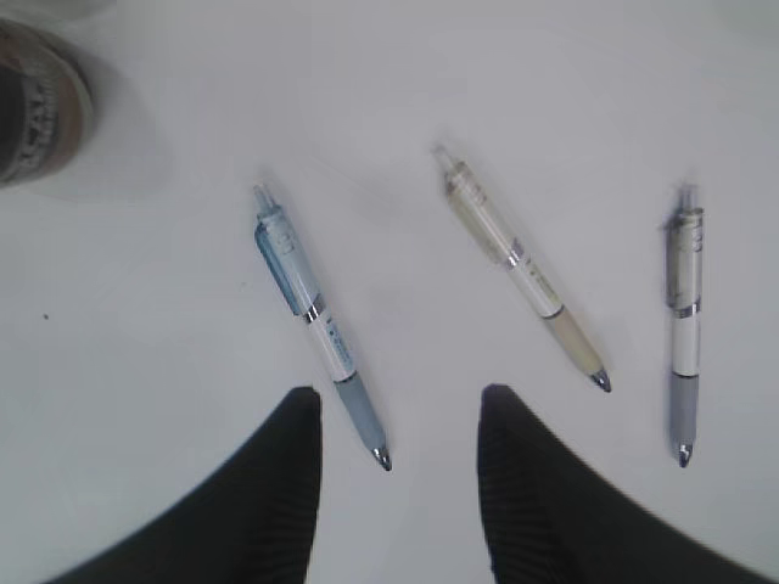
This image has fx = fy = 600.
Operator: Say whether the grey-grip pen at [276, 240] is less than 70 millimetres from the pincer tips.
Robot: no
